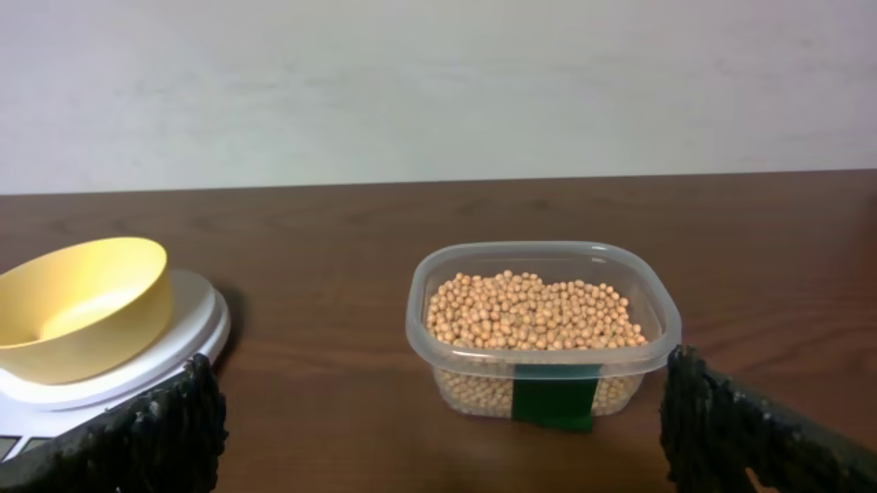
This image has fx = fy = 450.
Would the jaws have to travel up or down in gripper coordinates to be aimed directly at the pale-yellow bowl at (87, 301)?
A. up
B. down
B. down
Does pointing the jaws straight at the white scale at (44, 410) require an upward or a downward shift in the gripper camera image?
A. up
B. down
B. down
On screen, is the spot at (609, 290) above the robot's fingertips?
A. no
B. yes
B. yes
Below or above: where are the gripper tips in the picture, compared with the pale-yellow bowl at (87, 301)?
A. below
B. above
A. below
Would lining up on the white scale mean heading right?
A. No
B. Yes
A. No
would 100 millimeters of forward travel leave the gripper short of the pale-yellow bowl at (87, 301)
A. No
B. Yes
B. Yes
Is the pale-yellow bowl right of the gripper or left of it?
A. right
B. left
B. left
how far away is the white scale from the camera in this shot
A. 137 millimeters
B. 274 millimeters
B. 274 millimeters
